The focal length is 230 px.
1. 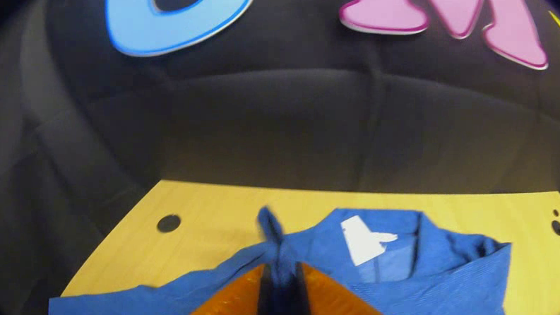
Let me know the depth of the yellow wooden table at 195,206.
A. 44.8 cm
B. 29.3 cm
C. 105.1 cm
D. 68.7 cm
A.

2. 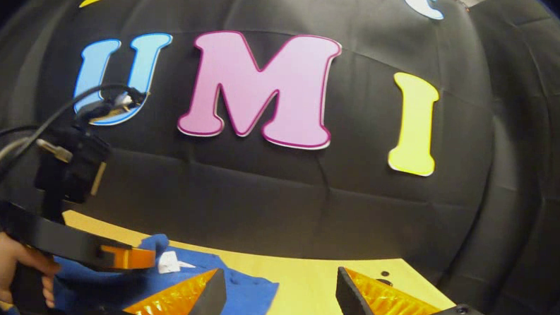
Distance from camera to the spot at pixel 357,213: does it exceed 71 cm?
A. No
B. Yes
A.

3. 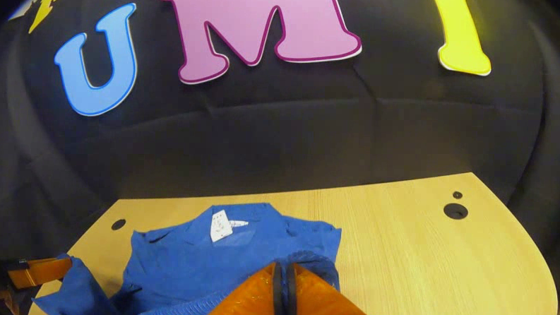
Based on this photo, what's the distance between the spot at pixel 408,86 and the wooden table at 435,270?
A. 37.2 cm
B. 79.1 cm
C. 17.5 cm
A.

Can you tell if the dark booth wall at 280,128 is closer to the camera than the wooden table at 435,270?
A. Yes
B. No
B.

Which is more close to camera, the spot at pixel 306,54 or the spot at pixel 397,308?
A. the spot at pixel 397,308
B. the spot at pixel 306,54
A.

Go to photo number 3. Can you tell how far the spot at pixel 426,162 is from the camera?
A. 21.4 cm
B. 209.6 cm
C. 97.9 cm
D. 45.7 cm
D.

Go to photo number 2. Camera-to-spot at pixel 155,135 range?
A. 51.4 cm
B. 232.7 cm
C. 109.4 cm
A.

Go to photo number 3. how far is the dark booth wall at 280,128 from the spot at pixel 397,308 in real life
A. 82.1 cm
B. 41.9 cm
B.

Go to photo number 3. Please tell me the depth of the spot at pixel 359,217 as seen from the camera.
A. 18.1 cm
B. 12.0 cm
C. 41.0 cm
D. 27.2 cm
C.

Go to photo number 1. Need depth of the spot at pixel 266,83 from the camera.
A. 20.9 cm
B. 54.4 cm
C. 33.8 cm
C.

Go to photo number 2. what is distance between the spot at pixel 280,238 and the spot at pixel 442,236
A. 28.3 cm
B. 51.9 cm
B.

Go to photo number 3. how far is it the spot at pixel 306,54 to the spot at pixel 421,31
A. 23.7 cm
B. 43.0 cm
A.

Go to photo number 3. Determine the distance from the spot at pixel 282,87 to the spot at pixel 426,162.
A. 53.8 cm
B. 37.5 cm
B.

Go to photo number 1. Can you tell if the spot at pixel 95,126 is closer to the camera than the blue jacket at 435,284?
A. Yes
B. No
B.

